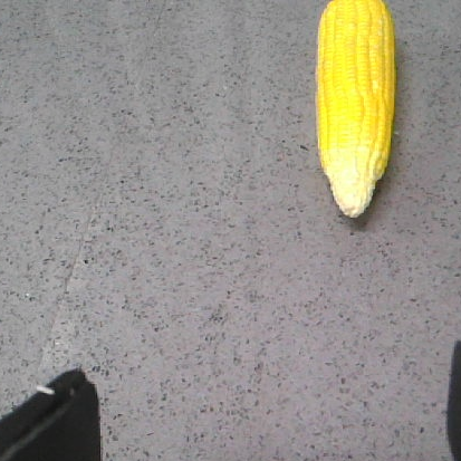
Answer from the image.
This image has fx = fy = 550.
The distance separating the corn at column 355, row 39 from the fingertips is 29.2 centimetres.
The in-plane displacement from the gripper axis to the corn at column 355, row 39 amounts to 5.1 centimetres right and 7.6 centimetres up.
